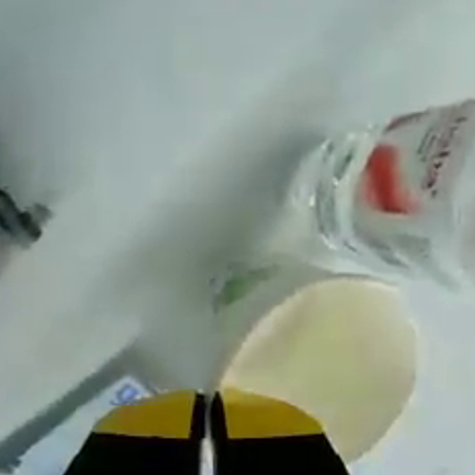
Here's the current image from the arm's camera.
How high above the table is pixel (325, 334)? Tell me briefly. Pixel (325, 334) is 0.083 metres above the table.
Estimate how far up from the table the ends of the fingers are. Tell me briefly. The fingertips are 0.063 metres off the table.
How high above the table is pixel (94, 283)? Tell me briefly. Measured up from the table, pixel (94, 283) is at 0.000 metres.
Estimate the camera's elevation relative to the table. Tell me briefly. The camera is 0.185 metres above the table.
